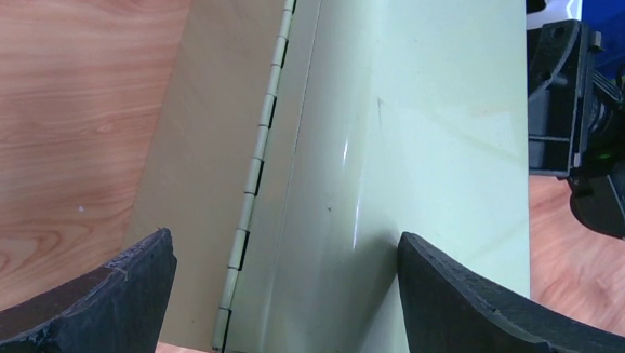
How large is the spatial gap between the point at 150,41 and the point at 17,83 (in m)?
0.094

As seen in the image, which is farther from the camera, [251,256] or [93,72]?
[93,72]

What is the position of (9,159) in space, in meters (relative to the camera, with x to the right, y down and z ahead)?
(-0.177, -0.010, 0.262)

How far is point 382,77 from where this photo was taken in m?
0.162

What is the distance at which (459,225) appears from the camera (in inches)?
6.86

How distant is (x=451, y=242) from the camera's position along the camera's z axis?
0.169 meters

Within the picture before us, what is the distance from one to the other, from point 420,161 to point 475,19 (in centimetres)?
7.9

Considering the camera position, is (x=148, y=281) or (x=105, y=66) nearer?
(x=148, y=281)

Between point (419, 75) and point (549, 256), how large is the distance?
489mm

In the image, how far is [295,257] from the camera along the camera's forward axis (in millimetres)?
139

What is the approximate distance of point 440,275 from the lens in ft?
0.354

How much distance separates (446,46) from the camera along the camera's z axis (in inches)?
7.38

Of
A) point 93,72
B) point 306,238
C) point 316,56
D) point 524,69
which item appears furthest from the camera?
point 93,72

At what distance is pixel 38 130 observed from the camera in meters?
0.275

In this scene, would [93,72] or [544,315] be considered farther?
[93,72]

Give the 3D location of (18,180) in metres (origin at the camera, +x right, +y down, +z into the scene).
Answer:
(-0.172, 0.002, 0.262)

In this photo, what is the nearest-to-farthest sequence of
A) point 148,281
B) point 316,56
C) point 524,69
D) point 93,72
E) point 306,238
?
point 148,281
point 306,238
point 316,56
point 524,69
point 93,72

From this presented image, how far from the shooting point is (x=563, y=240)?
1.979ft

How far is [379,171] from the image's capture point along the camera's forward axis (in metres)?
0.153

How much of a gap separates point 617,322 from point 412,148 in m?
0.640

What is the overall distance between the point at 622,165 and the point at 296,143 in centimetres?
33.5

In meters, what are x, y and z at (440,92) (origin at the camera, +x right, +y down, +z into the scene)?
(0.048, -0.032, 0.182)

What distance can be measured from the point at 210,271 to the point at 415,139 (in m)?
0.086
